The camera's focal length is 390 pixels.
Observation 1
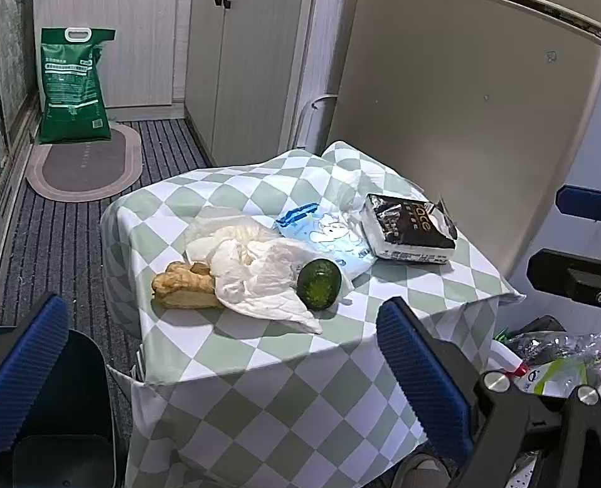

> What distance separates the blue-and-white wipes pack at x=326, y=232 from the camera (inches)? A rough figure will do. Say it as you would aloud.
Twelve inches
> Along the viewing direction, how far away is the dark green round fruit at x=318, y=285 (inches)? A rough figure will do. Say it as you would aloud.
Ten inches
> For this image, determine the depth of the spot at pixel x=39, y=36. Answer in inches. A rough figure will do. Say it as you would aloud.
Thirty-eight inches
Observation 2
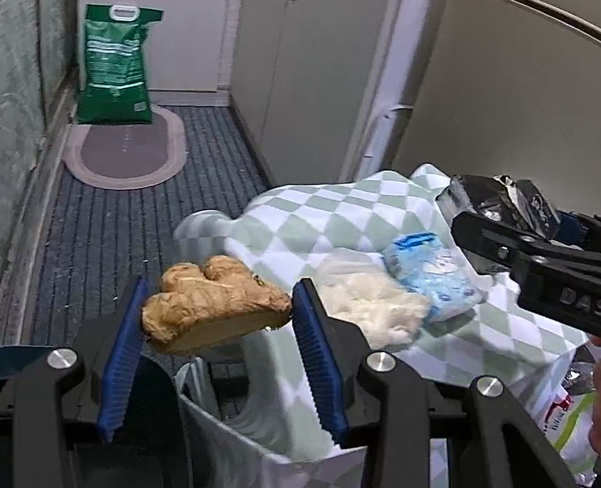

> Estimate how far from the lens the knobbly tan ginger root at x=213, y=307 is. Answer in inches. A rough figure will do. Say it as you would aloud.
Four inches
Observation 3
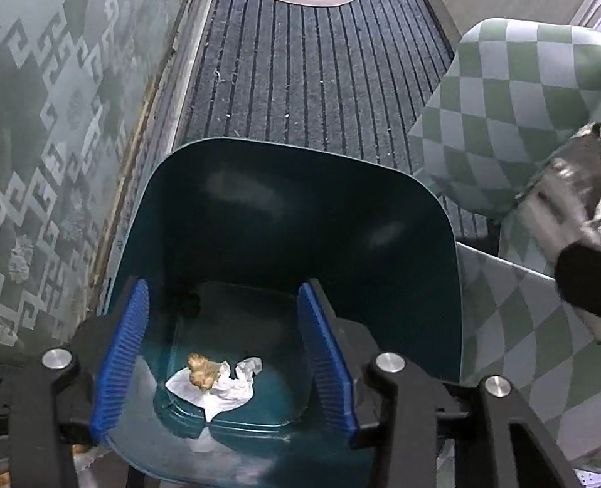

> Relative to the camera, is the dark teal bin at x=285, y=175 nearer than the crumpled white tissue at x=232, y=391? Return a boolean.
True
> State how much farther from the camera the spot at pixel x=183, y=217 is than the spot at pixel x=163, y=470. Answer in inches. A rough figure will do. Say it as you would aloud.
Five inches
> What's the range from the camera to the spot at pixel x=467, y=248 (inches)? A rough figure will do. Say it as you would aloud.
Ten inches
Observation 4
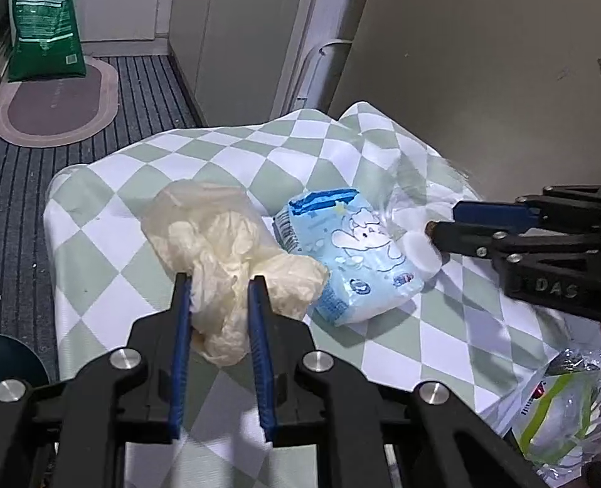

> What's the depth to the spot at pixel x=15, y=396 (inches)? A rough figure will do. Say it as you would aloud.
Two inches
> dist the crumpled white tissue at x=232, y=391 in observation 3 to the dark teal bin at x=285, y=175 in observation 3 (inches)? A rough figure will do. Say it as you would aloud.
Eleven inches
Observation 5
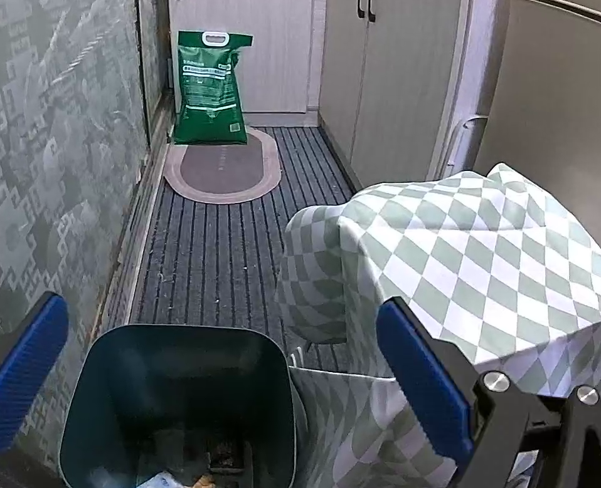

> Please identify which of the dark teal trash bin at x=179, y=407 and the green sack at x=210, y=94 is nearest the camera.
The dark teal trash bin
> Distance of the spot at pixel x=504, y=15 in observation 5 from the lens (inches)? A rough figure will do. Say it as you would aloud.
Twenty-one inches
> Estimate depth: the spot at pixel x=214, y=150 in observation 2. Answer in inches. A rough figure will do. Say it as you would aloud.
Forty-seven inches
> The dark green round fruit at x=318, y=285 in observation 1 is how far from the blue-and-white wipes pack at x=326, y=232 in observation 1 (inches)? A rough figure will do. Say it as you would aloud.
Three inches
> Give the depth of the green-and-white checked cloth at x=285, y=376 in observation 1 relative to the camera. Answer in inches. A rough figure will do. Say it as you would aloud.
Eight inches
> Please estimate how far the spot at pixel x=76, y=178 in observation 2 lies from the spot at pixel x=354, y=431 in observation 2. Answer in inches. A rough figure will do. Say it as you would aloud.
Forty-two inches
